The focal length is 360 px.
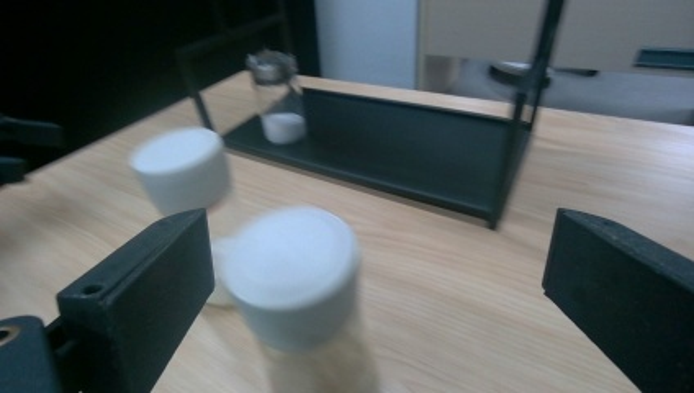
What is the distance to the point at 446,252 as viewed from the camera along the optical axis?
0.312 m

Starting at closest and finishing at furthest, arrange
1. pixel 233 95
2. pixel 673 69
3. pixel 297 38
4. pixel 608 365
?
pixel 608 365 < pixel 233 95 < pixel 673 69 < pixel 297 38

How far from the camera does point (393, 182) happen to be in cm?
38.8

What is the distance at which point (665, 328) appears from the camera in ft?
0.205

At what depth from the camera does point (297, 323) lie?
12.8cm

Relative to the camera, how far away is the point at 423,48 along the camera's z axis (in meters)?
1.690

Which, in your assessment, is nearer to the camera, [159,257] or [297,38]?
[159,257]

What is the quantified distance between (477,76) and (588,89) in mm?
664

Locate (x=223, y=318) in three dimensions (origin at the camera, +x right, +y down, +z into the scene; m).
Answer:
(-0.098, 0.097, 0.282)

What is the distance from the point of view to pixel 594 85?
6.928 ft

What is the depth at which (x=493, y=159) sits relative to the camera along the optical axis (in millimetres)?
407

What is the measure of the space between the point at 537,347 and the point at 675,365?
203 millimetres

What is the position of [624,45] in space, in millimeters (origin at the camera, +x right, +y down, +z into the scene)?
(969, -529, 1233)

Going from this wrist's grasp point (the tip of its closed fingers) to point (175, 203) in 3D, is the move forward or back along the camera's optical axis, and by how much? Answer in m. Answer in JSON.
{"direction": "forward", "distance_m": 0.104}

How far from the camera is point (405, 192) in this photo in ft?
1.235

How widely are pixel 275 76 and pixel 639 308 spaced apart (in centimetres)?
43.0

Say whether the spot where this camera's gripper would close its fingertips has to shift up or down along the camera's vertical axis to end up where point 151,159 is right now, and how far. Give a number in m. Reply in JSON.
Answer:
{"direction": "up", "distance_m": 0.029}

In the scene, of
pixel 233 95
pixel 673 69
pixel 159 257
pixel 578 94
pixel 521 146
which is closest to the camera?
pixel 159 257

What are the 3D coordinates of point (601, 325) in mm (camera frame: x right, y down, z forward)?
(55, 27, 76)

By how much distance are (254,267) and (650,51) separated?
158.7cm

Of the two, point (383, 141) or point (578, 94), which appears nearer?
point (383, 141)

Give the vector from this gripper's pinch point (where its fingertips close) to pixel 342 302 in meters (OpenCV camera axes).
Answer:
(-0.010, 0.033, 0.023)

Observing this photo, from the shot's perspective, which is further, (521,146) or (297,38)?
(297,38)

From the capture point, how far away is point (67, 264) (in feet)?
1.166

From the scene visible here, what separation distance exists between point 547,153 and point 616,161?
0.069 m

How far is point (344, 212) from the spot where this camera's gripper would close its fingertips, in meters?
0.259

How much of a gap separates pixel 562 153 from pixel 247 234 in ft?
1.327
